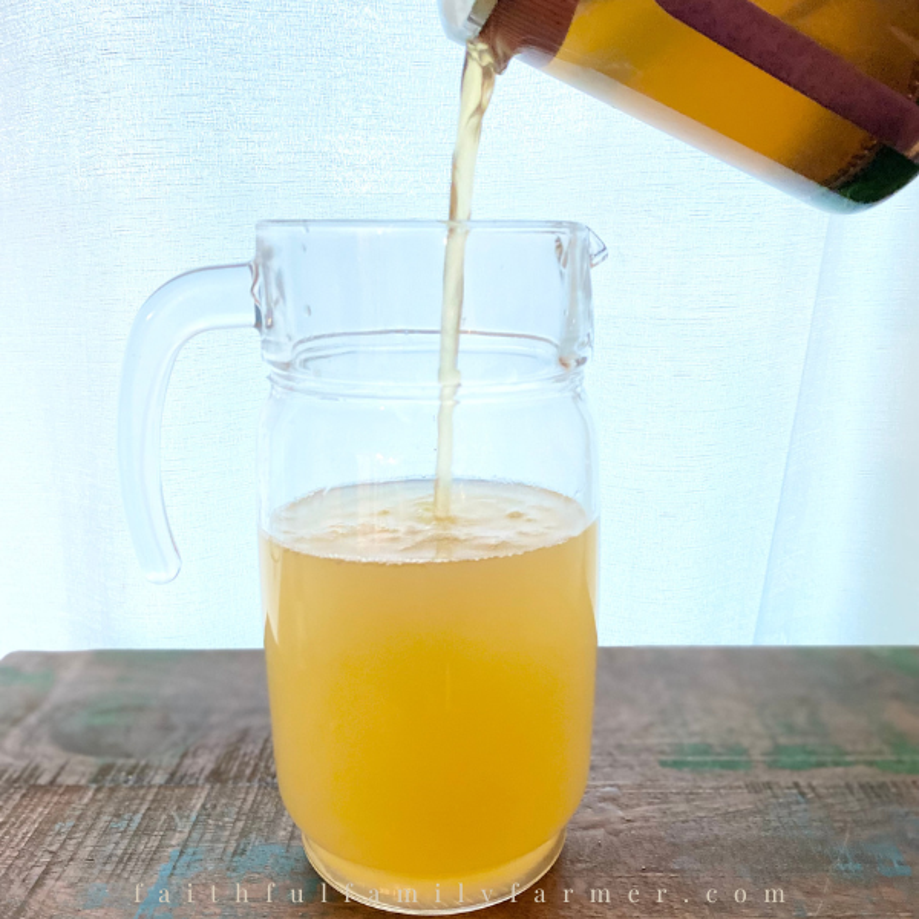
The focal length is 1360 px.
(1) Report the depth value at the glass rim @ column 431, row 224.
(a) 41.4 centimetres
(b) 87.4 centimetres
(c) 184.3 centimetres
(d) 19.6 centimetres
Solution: a
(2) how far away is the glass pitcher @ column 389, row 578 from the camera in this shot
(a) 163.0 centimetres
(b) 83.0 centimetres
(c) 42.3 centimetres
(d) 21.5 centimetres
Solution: c
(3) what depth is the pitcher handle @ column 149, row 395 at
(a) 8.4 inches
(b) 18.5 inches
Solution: b
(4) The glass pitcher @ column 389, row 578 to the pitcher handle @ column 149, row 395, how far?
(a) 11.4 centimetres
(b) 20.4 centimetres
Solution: a
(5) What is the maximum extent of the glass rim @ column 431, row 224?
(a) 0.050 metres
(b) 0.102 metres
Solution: b
